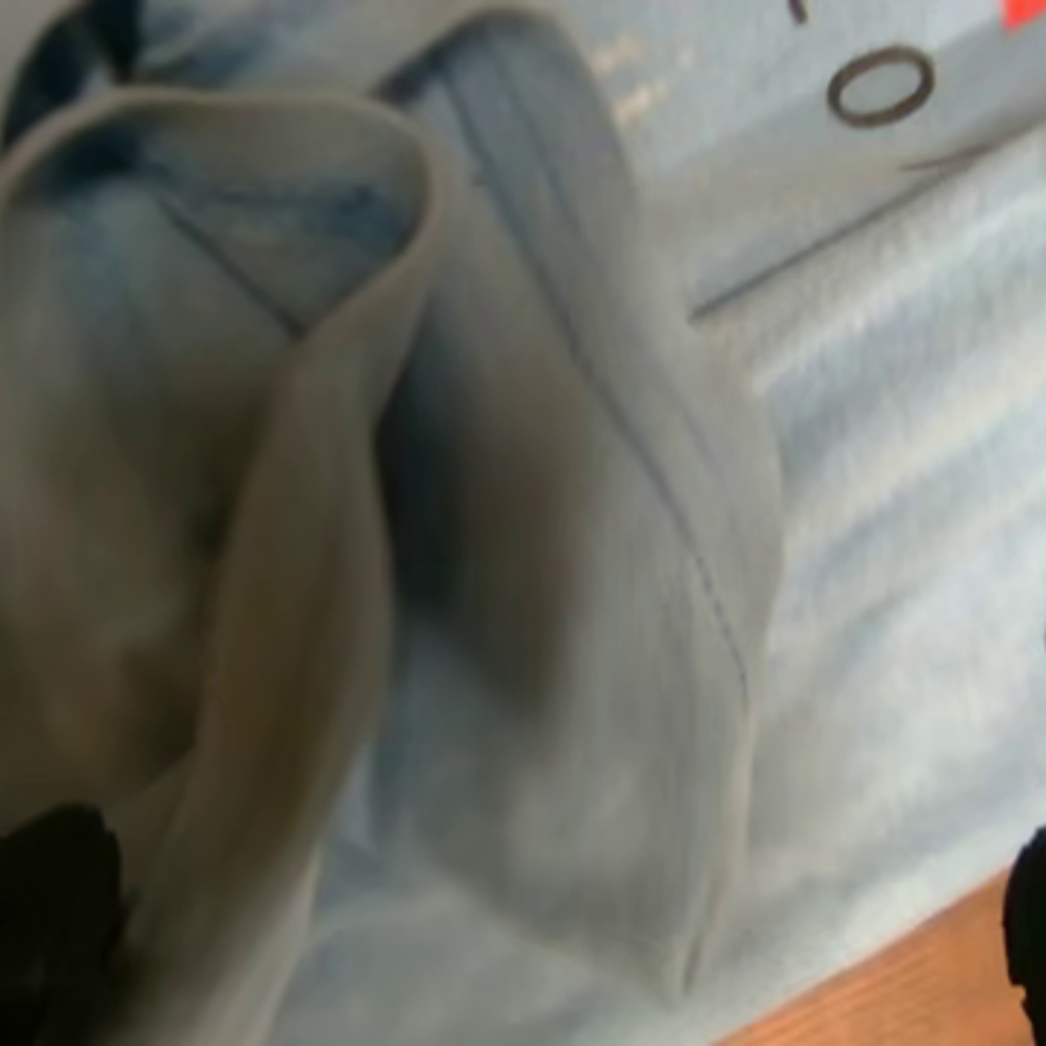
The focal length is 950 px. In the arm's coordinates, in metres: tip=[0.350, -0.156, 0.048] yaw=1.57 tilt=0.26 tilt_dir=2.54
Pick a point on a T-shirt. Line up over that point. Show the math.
T-shirt: pixel (512, 582)
Spot straight below the gripper: (536, 762)
Offset right in the image ~ -0.002 m
Offset up in the image ~ 0.020 m
Image right, in the arm's axes = (cos(yaw), sin(yaw)) = (cos(1.57), sin(1.57)) = (0.001, 1.000)
Image up, in the arm's axes = (-sin(yaw), cos(yaw)) = (-1.000, 0.001)
Move = offset right * image right + offset up * image up = -0.002 * (0.001, 1.000) + 0.020 * (-1.000, 0.001) = (-0.020, -0.002) m
New position = tip + move = (0.350, -0.156) + (-0.020, -0.002) = (0.330, -0.158) m
Distance to move = sqrt((-0.020)**2 + (-0.002)**2) = 0.02010 m
Lined up before the move (within 0.02 m)? 0.02010 >= 0.02, so no
